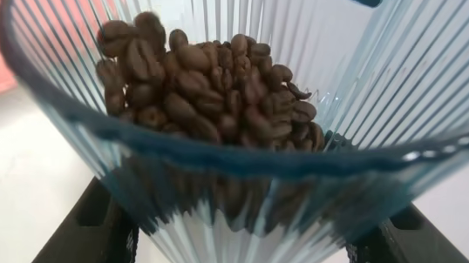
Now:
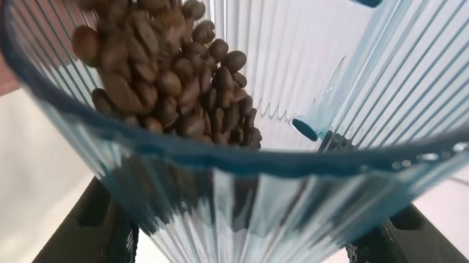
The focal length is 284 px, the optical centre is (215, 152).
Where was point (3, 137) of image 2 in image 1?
[70, 158]
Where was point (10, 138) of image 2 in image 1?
[75, 159]
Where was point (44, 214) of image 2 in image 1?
hidden
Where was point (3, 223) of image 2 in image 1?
hidden
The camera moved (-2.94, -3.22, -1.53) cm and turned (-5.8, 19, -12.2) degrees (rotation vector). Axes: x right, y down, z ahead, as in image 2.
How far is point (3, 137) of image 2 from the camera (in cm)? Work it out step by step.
In image 1: (70, 158)
Lens distortion: small
With the camera's turn undone = (70, 158) rotated by (5.8, -19, 12.2) degrees = (-75, 75)
Parallax in x = -75 − 3 = -78 px
Pixels from centre = -75 − 215 = -290 px
Depth = (focal length × move right − pixels from centre × move ahead) ÷ parallax = (284 × (-2.94) − (-290) × (-1.53)) ÷ (-78) = (-834.96 − 443.7) ÷ (-78) = -1278.66 ÷ (-78) = 16.4 cm
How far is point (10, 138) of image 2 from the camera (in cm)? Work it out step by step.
In image 1: (75, 159)
Lens distortion: small
With the camera's turn undone = (75, 159) rotated by (5.8, -19, 12.2) degrees = (-67, 78)
Parallax in x = -67 − 10 = -77 px
Pixels from centre = -67 − 215 = -282 px
Depth = (focal length × move right − pixels from centre × move ahead) ÷ parallax = (284 × (-2.94) − (-282) × (-1.53)) ÷ (-77) = (-834.96 − 431.46) ÷ (-77) = -1266.42 ÷ (-77) = 16.4 cm
